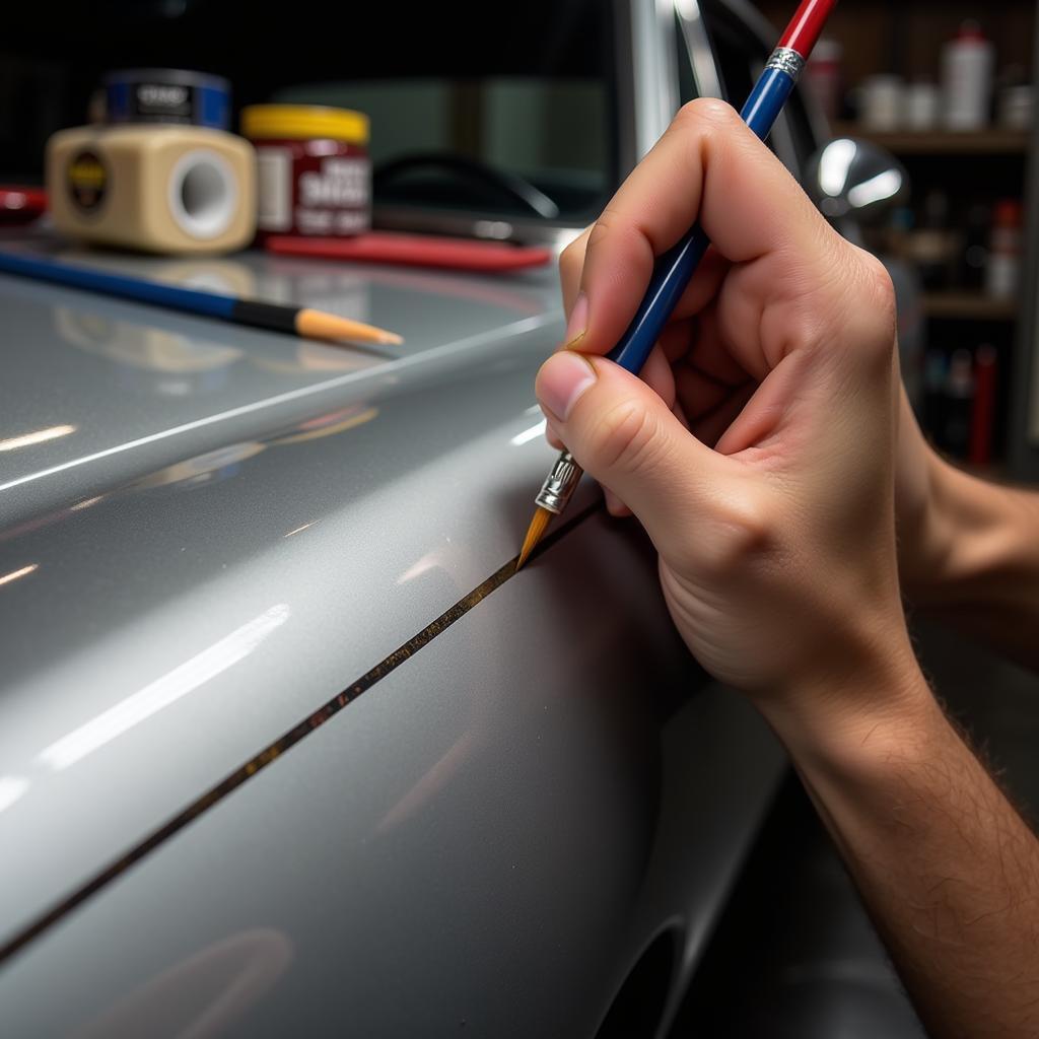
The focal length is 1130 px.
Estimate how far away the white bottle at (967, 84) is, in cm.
299.6
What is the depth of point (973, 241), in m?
3.21
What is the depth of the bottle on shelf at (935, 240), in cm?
316.2
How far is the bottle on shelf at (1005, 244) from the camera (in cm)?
304.9
